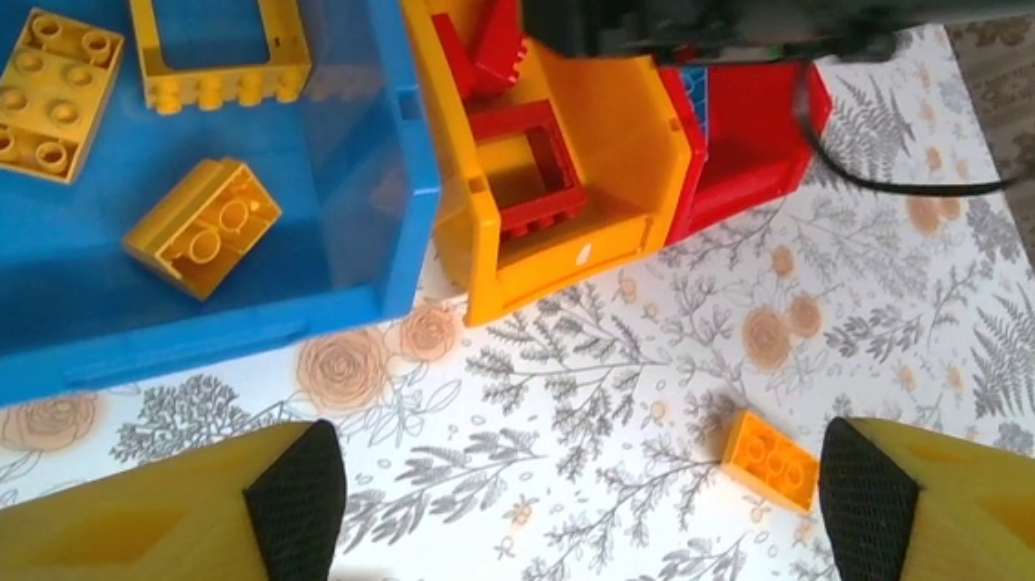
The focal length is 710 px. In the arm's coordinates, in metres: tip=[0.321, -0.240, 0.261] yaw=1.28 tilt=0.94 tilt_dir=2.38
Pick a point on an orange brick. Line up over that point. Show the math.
Orange brick: pixel (768, 461)
Spot straight below the gripper: (269, 455)
Gap right in the image ≈ 0.262 m
Gap up in the image ≈ -0.006 m
Image right, in the arm's axes = (cos(yaw), sin(yaw)) = (cos(1.28), sin(1.28)) = (0.287, 0.958)
Image up, in the arm's axes = (-sin(yaw), cos(yaw)) = (-0.958, 0.287)
Move = gap right × image right + gap up × image up = 0.262 × (0.287, 0.958) + (-0.006) × (-0.958, 0.287) = (0.081, 0.249) m
Goal = tip + move = (0.321, -0.240) + (0.081, 0.249) = (0.402, 0.009) m
Distance to move = √(0.081² + 0.249²) = 0.262 m
Lined up before moving (within 0.02 m)? 0.262 ≥ 0.02, so no
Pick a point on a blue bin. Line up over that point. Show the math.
Blue bin: pixel (368, 99)
Spot straight below the gripper: (269, 455)
Gap right in the image ≈ 0.004 m
Gap up in the image ≈ 0.119 m
Image right, in the arm's axes = (cos(yaw), sin(yaw)) = (cos(1.28), sin(1.28)) = (0.287, 0.958)
Image up, in the arm's axes = (-sin(yaw), cos(yaw)) = (-0.958, 0.287)
Move = gap right × image right + gap up × image up = 0.004 × (0.287, 0.958) + 0.119 × (-0.958, 0.287) = (-0.113, 0.038) m
Goal = tip + move = (0.321, -0.240) + (-0.113, 0.038) = (0.208, -0.202) m
Distance to move = √((-0.113)² + 0.038²) = 0.119 m
Lined up before moving (within 0.02 m)? 0.119 ≥ 0.02, so no
